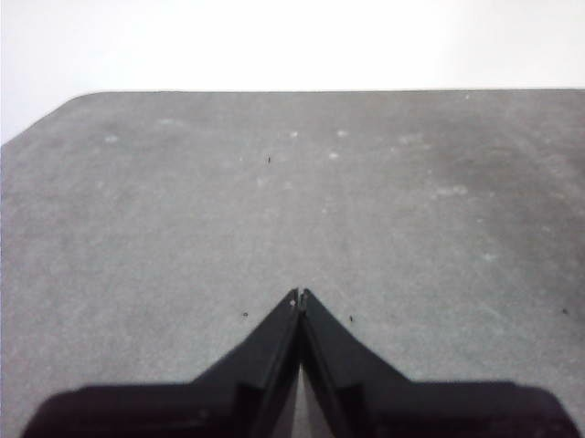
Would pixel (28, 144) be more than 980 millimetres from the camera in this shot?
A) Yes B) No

B)

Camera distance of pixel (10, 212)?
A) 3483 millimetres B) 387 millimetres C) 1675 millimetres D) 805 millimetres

B)

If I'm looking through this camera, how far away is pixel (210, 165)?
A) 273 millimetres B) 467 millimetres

B)

